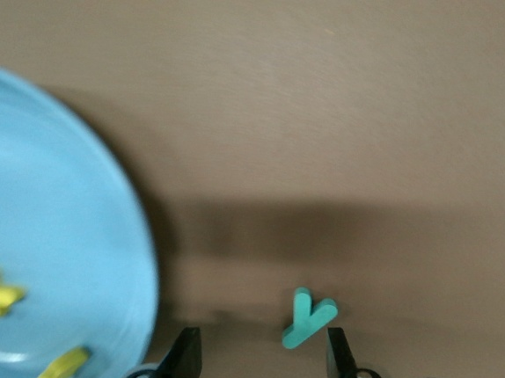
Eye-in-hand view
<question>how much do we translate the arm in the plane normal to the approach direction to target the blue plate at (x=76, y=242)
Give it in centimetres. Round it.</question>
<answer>10 centimeters left / 5 centimeters up</answer>
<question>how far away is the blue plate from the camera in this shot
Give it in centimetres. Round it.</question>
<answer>18 centimeters</answer>
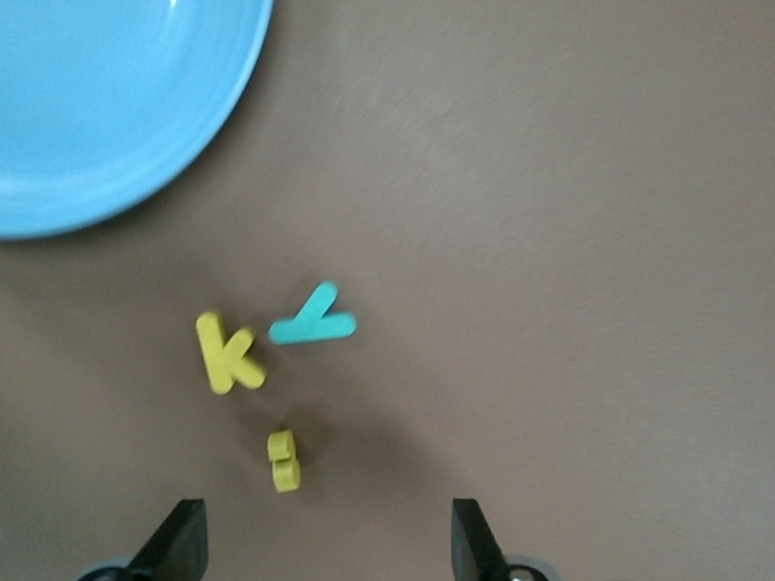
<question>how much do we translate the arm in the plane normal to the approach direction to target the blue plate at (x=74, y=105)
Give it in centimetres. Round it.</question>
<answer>10 centimeters left / 14 centimeters up</answer>
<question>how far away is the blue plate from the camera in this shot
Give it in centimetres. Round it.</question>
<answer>19 centimeters</answer>
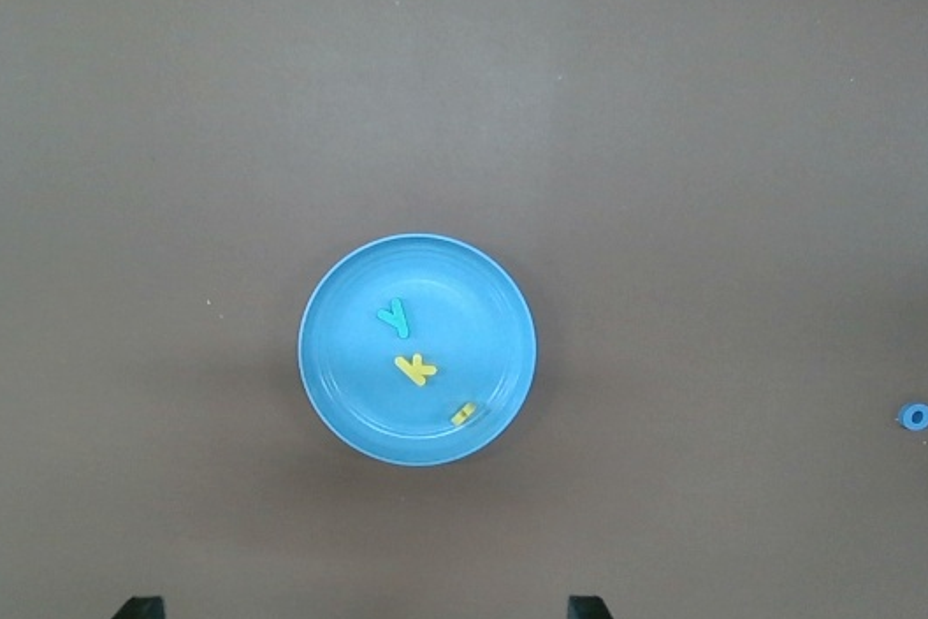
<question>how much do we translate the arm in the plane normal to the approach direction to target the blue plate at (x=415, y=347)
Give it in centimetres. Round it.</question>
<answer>1 centimeter right / 3 centimeters up</answer>
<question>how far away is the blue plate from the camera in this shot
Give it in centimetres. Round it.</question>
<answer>59 centimeters</answer>
